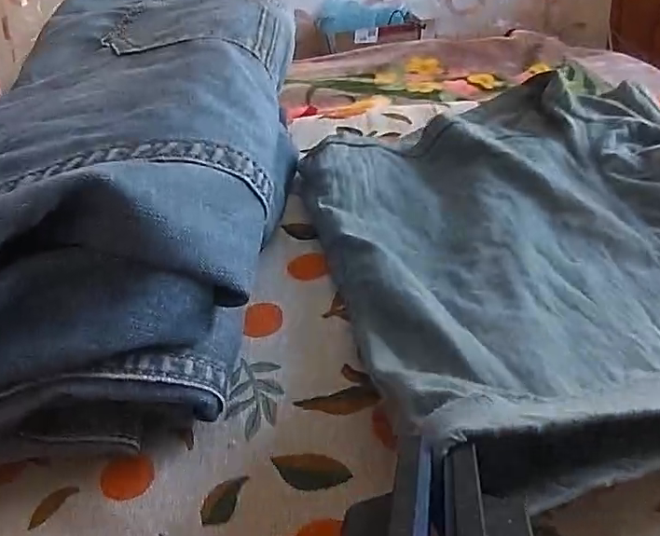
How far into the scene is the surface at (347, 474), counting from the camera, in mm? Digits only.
177
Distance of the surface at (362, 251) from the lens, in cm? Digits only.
24.4
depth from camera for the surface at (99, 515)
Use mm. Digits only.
172
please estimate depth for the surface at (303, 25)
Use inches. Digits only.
75.6
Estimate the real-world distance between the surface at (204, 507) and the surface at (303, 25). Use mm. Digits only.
1980
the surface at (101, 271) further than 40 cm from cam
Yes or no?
No.
